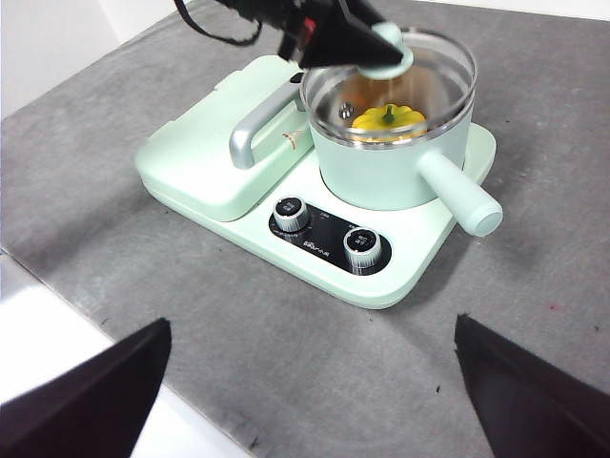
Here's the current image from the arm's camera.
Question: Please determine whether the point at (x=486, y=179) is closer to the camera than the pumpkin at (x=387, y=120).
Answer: no

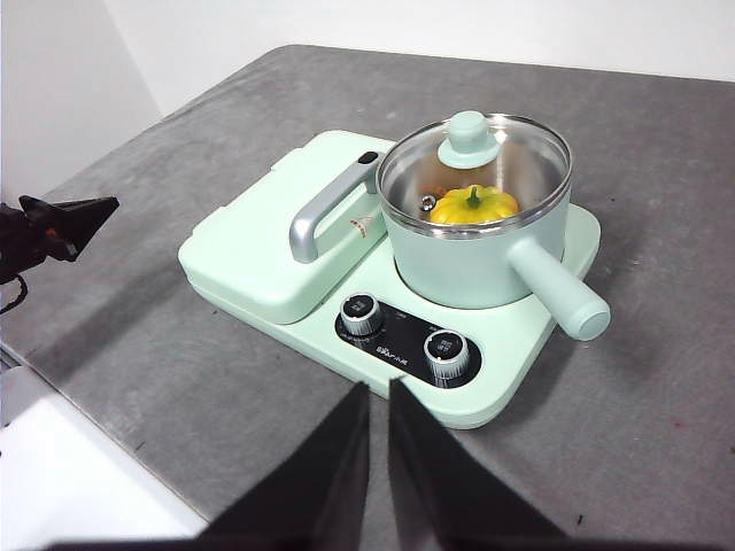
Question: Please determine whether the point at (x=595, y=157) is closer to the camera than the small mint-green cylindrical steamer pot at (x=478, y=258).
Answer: no

